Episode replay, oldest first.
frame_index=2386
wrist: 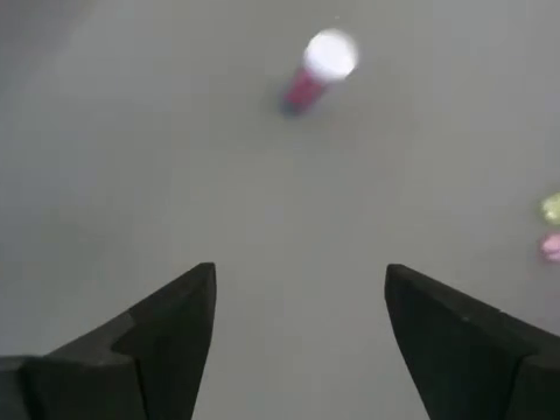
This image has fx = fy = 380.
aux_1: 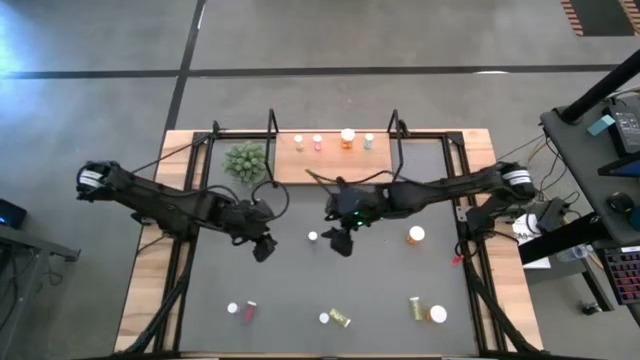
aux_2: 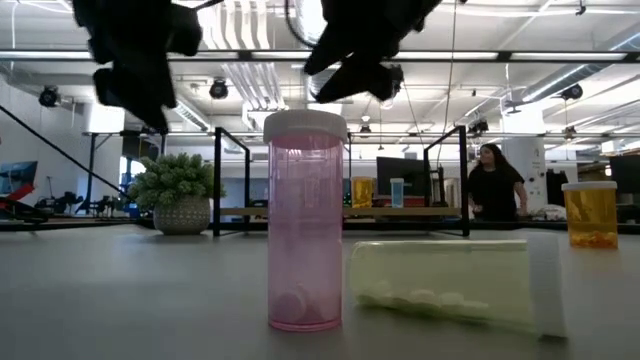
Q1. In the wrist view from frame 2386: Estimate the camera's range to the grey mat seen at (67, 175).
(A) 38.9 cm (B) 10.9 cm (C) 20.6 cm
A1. (C)

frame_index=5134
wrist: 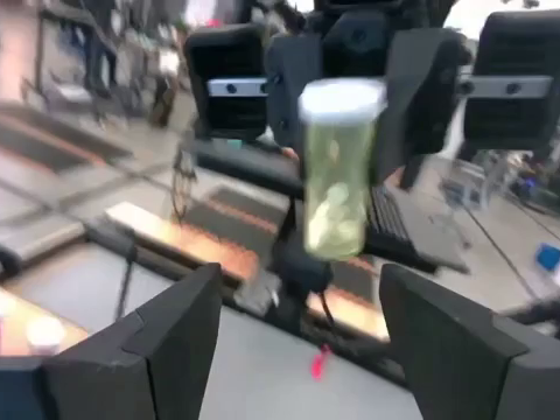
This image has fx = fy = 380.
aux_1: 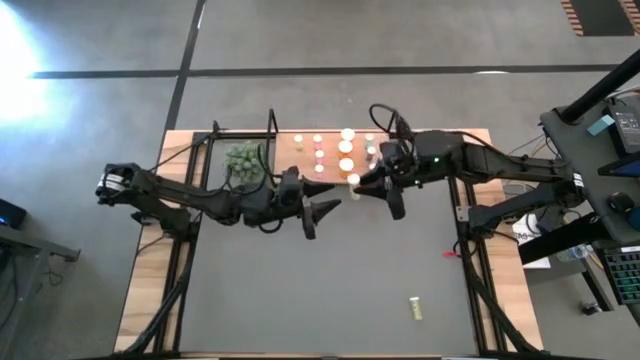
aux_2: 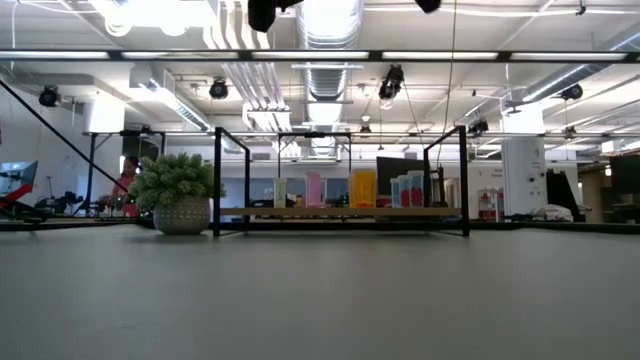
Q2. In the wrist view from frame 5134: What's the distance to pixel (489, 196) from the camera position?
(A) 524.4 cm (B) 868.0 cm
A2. (A)

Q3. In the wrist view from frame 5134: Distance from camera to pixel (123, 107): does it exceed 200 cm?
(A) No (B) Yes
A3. (B)

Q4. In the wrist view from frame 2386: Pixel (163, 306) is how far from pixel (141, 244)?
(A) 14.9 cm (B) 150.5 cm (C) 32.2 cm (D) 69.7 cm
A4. (A)

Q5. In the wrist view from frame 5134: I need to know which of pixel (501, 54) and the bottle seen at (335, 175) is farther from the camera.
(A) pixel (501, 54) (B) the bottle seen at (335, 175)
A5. (A)

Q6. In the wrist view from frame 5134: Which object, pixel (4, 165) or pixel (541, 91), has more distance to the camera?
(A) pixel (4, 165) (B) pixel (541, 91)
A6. (A)

